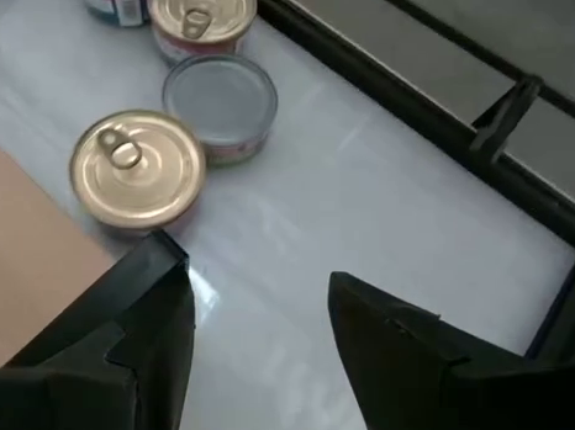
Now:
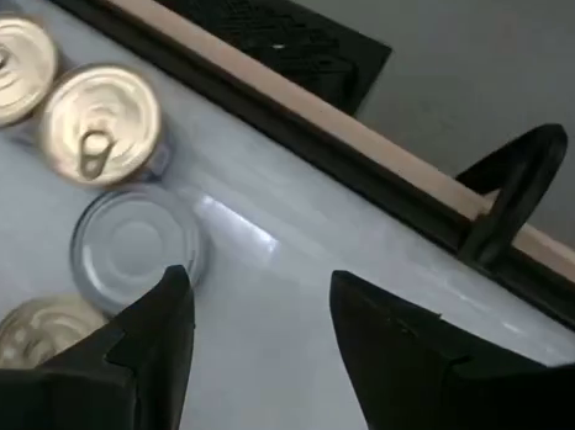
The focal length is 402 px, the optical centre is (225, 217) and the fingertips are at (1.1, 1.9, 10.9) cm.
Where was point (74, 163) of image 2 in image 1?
[178, 27]
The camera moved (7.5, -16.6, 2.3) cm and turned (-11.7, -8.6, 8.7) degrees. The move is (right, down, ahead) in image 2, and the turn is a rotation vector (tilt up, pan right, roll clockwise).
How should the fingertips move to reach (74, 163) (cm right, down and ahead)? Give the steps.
In image 1: (178, 27)
Lens distortion: small
With the camera's turn undone = (178, 27) rotated by (11.7, 8.6, -8.7) degrees = (198, -76)
Parallax in y = -76 - 163 = -239 px
Pixels from centre = -76 - 217 = -293 px
Depth = (focal length · move down - pixels from centre · move ahead) / parallax = (402 · (-16.6) - (-293) · 2.3) / (-239) = (-6673.2 - (-673.9)) / (-239) = -5999.3 / (-239) = 25.1 cm
Right of the camera = (x - centre x) · depth / focal length = (74 - 225) · 25.1 / 402 = -9.4 cm
Down from the camera = (y - centre y) · depth / focal length = (163 - 217) · 25.1 / 402 = -3.4 cm
Offset = (right, down, depth) - fingertips = (-9.4, -3.4, 25.1) - (1.1, 1.9, 10.9) = (-10.5, -5.3, 14.2) cm
Between the fingers? no
